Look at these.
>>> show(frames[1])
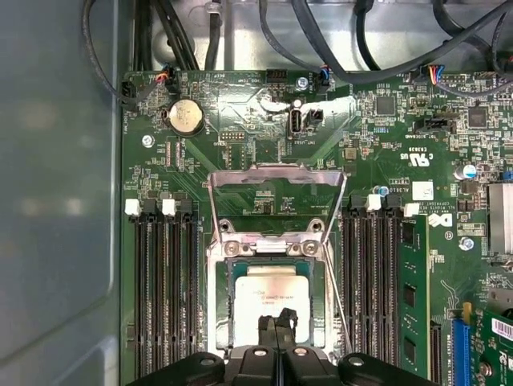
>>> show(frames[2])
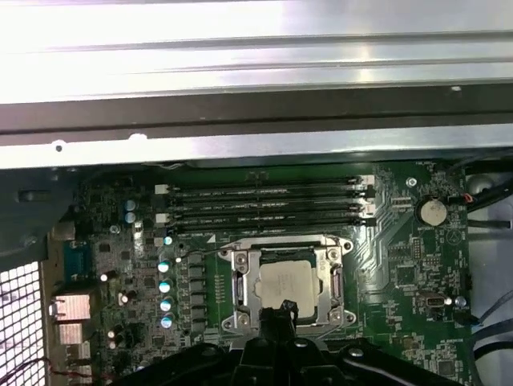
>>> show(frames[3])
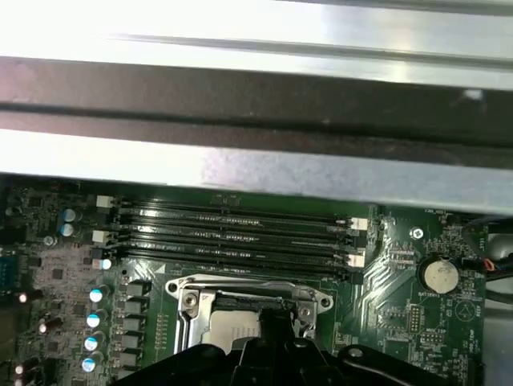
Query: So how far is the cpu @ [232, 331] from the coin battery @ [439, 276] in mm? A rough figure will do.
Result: approx. 127mm
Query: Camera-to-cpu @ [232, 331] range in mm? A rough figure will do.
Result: approx. 187mm
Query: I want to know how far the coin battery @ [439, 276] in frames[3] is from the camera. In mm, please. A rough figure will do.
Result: approx. 187mm
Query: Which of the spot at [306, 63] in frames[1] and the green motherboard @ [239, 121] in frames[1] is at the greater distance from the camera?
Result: the green motherboard @ [239, 121] in frames[1]
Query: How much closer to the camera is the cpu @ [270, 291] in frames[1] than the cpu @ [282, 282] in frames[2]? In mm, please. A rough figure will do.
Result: 52mm
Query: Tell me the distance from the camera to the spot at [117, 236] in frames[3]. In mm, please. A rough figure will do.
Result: approx. 190mm
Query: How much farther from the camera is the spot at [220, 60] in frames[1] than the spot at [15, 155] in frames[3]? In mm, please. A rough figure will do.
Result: 163mm
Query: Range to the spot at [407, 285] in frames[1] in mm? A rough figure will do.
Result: approx. 179mm
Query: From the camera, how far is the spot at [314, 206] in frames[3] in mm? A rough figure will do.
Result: approx. 195mm
